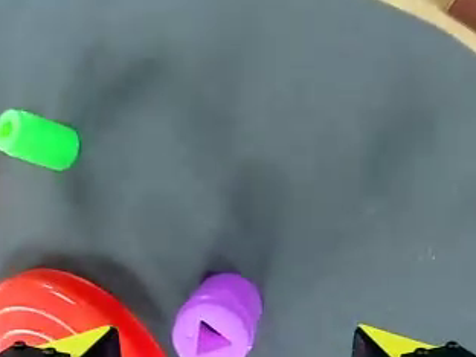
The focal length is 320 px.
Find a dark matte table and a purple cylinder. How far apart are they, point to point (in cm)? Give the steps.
Dark matte table: pixel (388, 92), depth: about 16.1 cm
Purple cylinder: pixel (217, 324), depth: about 12.2 cm
Difference in the image plane: about 14.6 cm
Depth difference = 16.1 - 12.2 = 3.9 cm
Straight-line distance = sqrt(difference in the image plane^2 + depth difference^2) = sqrt(14.6^2 + 3.9^2) = 15.1 cm
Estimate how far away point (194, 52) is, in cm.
17.2
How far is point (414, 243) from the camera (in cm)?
15.9
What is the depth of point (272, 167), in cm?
16.7
